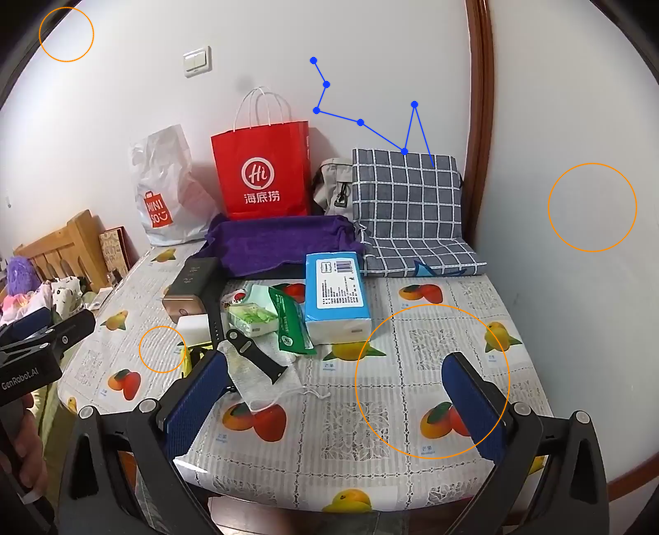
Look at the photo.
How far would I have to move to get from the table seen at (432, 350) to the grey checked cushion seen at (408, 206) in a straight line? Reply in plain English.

The distance from the table seen at (432, 350) to the grey checked cushion seen at (408, 206) is 13.6 inches.

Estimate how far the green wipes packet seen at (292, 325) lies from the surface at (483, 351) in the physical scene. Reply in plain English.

distance from the surface at (483, 351) to the green wipes packet seen at (292, 325) is roughly 11.5 inches

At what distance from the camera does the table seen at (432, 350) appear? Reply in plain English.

Relative to the camera, the table seen at (432, 350) sits at a depth of 13.7 inches.

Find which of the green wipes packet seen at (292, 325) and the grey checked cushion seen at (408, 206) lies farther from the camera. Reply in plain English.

Of the green wipes packet seen at (292, 325) and the grey checked cushion seen at (408, 206), the one with the larger depth is the grey checked cushion.

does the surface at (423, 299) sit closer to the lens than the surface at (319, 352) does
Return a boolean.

False

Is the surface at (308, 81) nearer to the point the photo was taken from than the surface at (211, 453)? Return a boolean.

False

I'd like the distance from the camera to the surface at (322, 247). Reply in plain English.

Relative to the camera, the surface at (322, 247) sits at a depth of 22.2 inches.

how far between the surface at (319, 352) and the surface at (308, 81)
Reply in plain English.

The distance separating the surface at (319, 352) and the surface at (308, 81) is roughly 25.9 inches.

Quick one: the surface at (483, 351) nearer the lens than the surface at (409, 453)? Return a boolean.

False

